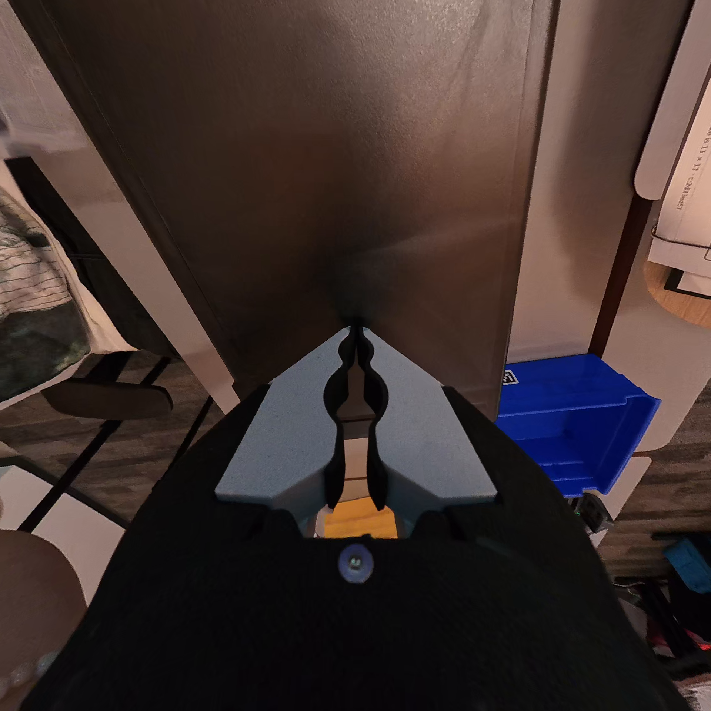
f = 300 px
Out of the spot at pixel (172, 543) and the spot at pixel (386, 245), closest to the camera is the spot at pixel (172, 543).
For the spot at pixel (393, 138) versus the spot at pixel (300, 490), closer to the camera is the spot at pixel (300, 490).
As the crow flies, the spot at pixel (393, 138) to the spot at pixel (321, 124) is 1.0 inches.
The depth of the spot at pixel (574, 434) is 19.5 inches.
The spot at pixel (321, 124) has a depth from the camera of 4.0 inches.
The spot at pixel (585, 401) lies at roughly 13.6 inches from the camera.
